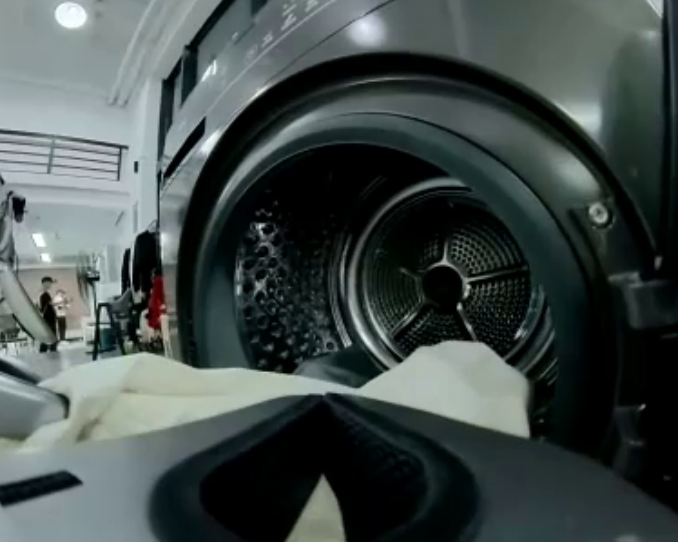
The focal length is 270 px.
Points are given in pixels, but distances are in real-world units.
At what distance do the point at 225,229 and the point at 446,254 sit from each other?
1.590ft

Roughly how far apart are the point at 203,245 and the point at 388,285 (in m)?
0.482

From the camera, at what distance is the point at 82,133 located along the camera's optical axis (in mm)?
3289

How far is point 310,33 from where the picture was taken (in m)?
0.178

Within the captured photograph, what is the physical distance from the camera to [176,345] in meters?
0.363

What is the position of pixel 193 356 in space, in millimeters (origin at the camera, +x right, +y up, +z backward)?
(-207, -124, -353)

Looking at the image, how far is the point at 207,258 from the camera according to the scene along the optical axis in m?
0.324

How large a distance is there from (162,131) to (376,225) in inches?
179.57

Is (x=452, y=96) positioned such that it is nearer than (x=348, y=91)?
Yes

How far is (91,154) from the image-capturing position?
11.250ft

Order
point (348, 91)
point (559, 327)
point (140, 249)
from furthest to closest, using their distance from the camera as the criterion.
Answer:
point (140, 249) → point (348, 91) → point (559, 327)

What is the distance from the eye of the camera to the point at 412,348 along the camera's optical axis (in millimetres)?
665

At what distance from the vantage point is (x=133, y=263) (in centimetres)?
260.5

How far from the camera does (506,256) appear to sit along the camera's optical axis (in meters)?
0.530

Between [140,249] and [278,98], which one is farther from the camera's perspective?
[140,249]

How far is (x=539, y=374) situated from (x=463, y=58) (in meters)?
0.581

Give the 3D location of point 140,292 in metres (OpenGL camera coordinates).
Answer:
(-2.204, -0.264, -2.613)

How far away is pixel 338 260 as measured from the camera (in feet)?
2.329

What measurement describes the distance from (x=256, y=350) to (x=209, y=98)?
1.262ft

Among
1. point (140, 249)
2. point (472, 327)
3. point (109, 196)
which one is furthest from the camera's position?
point (109, 196)

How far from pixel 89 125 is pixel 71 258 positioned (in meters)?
2.402

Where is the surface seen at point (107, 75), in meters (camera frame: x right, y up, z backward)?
(-4.147, 3.529, -3.266)

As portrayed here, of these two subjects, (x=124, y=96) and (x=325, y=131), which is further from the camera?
(x=124, y=96)
